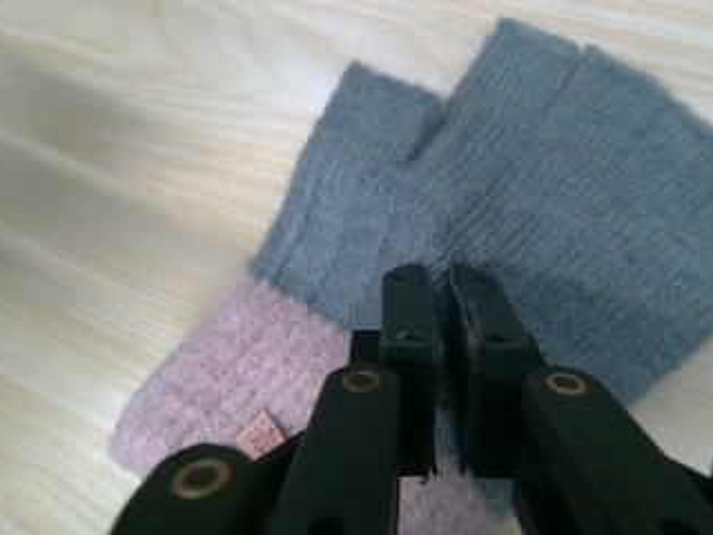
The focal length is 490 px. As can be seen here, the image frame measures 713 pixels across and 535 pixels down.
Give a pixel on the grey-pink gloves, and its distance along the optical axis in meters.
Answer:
(538,235), 0.117 meters

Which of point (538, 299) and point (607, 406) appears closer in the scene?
point (607, 406)

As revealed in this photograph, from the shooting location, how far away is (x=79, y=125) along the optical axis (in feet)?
0.62

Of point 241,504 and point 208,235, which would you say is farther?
point 208,235

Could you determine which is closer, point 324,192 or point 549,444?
point 549,444

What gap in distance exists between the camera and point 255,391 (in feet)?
0.45

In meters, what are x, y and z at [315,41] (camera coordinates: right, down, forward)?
(-0.014, -0.077, 0.166)

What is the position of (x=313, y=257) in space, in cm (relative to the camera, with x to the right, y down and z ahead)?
(-1.2, -0.3, 14.0)

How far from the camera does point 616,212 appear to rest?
4.35 inches

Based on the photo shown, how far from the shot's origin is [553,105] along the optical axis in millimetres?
122

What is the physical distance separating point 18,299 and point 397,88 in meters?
0.16

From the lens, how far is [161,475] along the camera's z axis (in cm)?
5.7

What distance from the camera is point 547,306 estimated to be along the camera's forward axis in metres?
0.11

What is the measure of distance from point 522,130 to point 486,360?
7.5cm

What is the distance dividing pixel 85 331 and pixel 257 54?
4.48 inches

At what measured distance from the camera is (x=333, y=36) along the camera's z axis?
6.46 inches

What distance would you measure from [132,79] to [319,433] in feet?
0.57

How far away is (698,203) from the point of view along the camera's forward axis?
10.4cm
